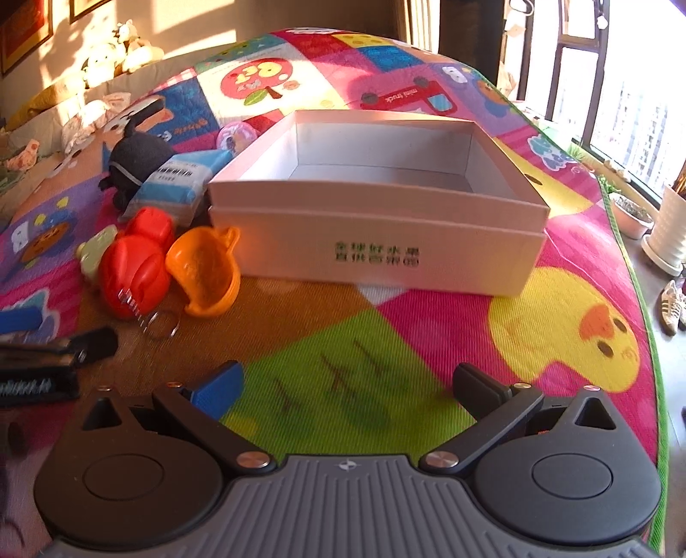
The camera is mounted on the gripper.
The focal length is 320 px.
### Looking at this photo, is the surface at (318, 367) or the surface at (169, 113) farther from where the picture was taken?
surface at (169, 113)

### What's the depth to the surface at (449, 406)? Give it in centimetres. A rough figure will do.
14

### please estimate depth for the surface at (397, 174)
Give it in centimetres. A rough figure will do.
33

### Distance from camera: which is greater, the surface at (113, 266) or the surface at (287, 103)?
surface at (287, 103)

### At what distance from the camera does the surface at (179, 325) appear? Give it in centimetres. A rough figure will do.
18

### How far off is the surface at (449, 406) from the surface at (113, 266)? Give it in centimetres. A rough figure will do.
20

